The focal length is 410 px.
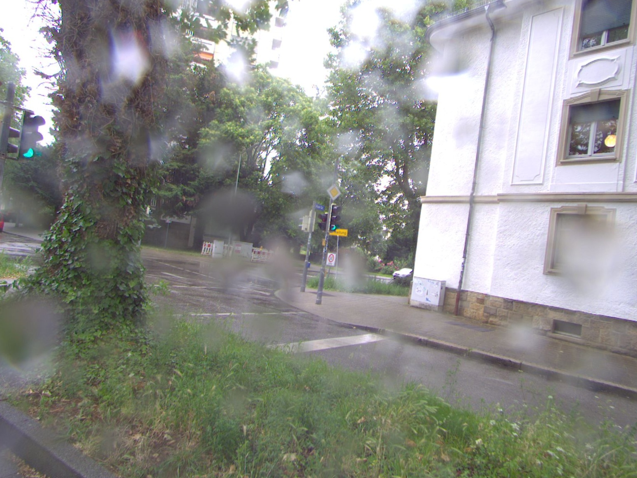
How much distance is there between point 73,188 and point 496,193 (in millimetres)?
33576

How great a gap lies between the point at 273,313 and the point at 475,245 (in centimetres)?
724

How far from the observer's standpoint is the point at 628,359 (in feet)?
31.0

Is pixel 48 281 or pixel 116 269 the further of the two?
pixel 48 281

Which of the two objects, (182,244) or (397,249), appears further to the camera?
(397,249)

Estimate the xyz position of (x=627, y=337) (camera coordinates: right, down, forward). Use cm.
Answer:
(751, 230, 970)

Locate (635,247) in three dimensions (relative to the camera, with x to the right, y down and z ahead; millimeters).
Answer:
(7827, 200, 9906)

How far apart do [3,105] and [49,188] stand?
38.0m

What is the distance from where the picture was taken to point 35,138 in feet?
23.6

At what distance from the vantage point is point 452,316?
13.2 meters

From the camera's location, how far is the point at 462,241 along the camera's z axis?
13.6 meters

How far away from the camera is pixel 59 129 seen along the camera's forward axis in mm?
33627

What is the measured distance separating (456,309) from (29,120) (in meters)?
12.1

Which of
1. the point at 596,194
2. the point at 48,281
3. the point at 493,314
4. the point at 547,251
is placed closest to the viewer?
the point at 48,281

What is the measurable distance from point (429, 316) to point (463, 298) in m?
1.51

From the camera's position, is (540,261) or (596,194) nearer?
(596,194)

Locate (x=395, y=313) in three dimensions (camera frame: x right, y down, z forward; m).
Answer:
(2.35, 2.19, 12.35)

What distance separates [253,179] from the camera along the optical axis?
35405 mm

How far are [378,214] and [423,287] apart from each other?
7.83m

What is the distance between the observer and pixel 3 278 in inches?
349

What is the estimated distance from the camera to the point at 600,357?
9.27 m

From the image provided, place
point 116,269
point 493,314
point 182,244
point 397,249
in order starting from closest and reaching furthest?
point 116,269
point 493,314
point 182,244
point 397,249

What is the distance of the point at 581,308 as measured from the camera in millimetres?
10579
